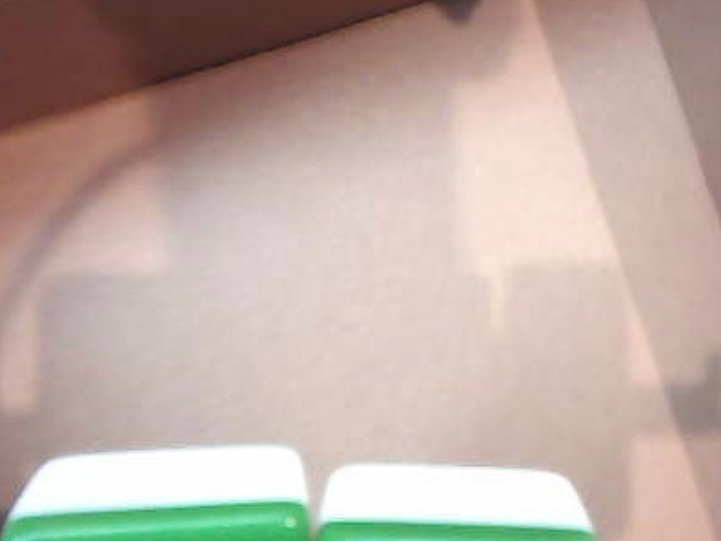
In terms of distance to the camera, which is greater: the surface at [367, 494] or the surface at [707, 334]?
the surface at [707, 334]
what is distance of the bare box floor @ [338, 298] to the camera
0.199 meters
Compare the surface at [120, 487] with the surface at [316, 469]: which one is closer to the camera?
the surface at [120, 487]
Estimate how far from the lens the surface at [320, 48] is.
0.206 meters
